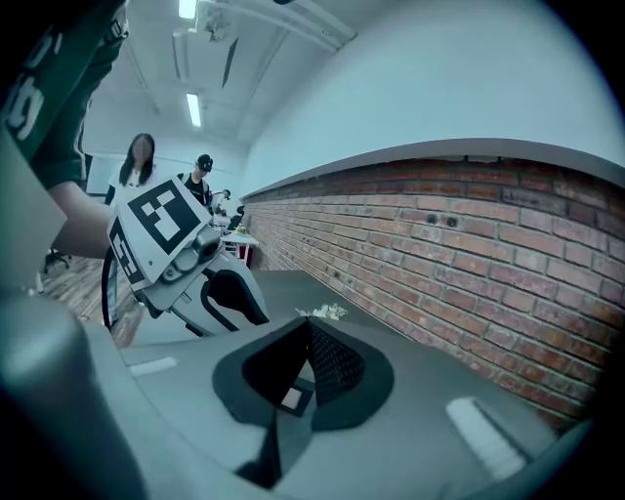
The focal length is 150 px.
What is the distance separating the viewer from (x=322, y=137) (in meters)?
0.808

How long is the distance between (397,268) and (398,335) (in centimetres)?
26.9

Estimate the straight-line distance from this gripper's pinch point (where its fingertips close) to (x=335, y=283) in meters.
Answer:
0.732

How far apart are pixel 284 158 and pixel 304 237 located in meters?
0.820

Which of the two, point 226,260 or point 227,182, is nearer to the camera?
point 226,260

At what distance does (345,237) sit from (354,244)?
8.0 cm

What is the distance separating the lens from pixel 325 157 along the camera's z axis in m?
0.766

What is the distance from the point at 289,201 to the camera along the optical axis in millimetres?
1403

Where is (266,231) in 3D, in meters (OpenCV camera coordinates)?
(-0.608, -0.176, 1.919)

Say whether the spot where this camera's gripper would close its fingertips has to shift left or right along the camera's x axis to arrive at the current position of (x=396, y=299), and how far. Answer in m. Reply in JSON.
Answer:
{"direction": "right", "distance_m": 0.350}

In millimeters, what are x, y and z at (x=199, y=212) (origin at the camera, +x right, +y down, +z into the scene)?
(-114, -33, 127)

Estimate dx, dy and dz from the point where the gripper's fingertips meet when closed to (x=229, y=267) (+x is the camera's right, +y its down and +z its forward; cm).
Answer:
(-9.7, -2.5, 6.4)

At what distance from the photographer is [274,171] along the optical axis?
1.466m

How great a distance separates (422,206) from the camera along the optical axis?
1.537 ft

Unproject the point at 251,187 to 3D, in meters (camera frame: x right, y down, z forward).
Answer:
(-1.093, -1.062, 2.470)

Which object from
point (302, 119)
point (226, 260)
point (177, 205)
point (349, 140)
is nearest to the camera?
point (177, 205)

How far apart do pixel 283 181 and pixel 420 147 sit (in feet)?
3.814

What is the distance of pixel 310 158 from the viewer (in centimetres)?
90.3

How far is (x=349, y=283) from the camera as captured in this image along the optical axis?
2.386ft

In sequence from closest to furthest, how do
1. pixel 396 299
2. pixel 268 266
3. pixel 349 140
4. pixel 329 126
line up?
pixel 396 299 < pixel 349 140 < pixel 329 126 < pixel 268 266

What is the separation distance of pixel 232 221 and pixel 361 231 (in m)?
2.699

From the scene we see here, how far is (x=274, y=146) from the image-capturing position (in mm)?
1625

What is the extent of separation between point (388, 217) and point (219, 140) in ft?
16.020

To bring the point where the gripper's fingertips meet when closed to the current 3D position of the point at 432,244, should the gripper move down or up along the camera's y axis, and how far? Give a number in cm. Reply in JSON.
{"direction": "up", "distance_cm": 5.4}

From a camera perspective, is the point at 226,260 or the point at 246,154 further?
the point at 246,154

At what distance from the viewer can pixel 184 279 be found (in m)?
0.116

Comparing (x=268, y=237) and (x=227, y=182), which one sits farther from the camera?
(x=227, y=182)
